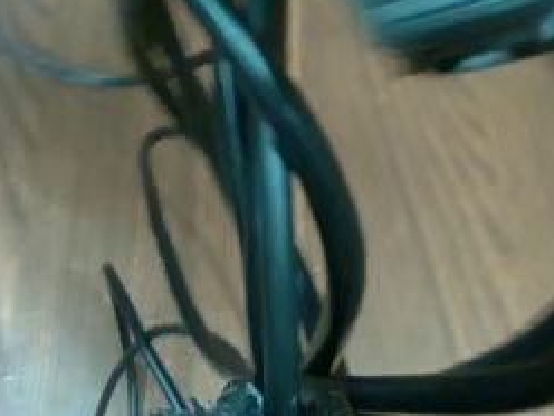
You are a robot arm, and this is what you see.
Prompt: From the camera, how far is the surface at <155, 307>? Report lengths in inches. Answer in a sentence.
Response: In camera coordinates, the surface at <155, 307> has a depth of 15 inches.

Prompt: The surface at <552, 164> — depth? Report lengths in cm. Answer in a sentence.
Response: From the lens, the surface at <552, 164> is about 48 centimetres away.

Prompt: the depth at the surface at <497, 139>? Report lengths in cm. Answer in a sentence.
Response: The estimated depth of the surface at <497, 139> from the camera is 48 centimetres.

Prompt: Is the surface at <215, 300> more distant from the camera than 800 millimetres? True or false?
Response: false

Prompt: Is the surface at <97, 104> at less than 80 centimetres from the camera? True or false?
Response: true

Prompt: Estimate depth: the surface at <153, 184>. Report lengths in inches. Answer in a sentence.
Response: In this image, the depth of the surface at <153, 184> is roughly 17 inches.

